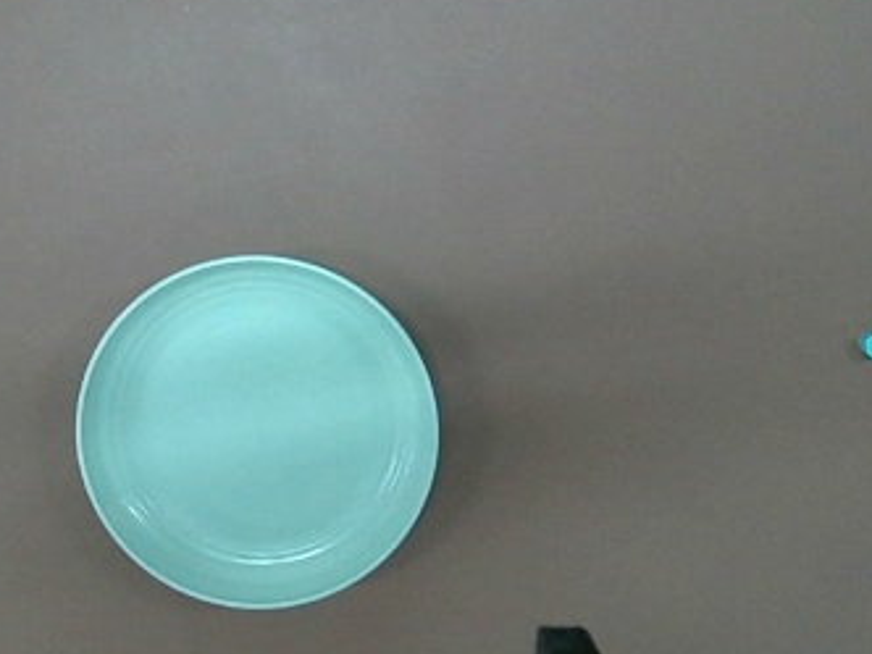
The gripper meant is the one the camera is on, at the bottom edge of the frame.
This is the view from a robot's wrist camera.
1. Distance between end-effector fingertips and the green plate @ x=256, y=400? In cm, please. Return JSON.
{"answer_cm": 41.0}
